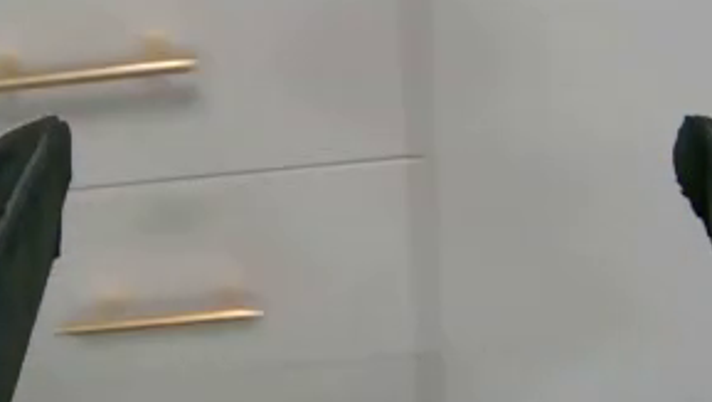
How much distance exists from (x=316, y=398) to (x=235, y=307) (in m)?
0.174

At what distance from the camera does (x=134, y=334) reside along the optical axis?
2.242ft

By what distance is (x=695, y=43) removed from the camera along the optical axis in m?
0.536

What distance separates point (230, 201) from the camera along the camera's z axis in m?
0.585

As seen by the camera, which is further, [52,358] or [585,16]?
[52,358]

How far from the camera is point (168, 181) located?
1.857 ft

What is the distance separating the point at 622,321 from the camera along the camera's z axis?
0.755m

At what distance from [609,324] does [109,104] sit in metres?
0.490

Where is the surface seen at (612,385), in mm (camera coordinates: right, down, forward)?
(256, 185, 840)

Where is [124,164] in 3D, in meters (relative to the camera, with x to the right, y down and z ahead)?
(-0.160, -0.026, 0.550)

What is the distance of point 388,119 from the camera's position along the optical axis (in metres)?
0.552

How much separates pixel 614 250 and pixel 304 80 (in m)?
0.315

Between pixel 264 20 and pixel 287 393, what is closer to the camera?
pixel 264 20

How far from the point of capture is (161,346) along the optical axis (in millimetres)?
699

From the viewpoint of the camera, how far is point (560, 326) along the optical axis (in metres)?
0.751

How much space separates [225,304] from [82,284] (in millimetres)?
114

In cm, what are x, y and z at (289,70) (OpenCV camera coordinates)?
(-4.3, -8.4, 51.4)

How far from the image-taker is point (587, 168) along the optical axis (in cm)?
60.9

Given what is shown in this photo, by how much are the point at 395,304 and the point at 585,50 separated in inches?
10.79

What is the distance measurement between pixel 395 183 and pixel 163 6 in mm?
214

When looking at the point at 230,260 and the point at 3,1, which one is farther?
the point at 230,260
